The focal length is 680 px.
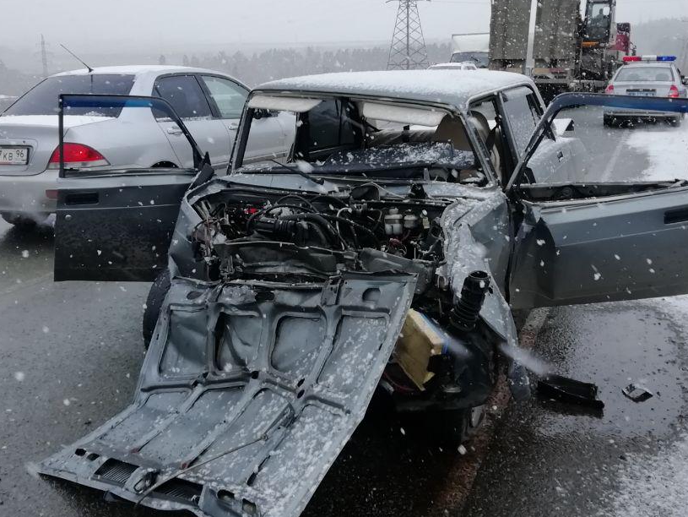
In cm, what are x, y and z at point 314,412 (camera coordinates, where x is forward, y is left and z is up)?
(272, 12, -61)

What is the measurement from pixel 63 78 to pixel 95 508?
5503mm

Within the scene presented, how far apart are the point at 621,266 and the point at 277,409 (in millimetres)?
2052

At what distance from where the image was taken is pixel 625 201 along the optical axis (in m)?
3.73

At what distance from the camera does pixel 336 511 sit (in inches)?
114

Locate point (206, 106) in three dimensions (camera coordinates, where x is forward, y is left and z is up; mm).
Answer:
(7270, 1502, 1656)

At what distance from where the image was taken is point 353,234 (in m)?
3.44

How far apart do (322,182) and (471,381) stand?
1.59 m

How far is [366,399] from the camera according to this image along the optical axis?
8.64ft

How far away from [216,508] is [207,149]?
198 inches

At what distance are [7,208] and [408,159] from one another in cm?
404

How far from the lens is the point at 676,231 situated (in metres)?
3.67

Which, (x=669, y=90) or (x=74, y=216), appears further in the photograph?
(x=669, y=90)

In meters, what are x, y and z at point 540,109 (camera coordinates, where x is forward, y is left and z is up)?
(5.63, -1.65, 1.25)

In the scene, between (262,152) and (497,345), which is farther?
(262,152)

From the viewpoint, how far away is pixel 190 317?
132 inches

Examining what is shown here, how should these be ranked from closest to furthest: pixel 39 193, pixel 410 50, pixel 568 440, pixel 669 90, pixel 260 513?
pixel 260 513 < pixel 568 440 < pixel 39 193 < pixel 669 90 < pixel 410 50

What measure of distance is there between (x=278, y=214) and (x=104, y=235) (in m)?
1.33

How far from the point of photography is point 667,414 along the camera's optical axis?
3.66 meters

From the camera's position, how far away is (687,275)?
3.73 m

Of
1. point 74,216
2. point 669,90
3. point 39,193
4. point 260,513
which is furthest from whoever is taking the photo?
point 669,90

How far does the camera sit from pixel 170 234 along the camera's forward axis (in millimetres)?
4296

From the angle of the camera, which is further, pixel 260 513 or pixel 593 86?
pixel 593 86
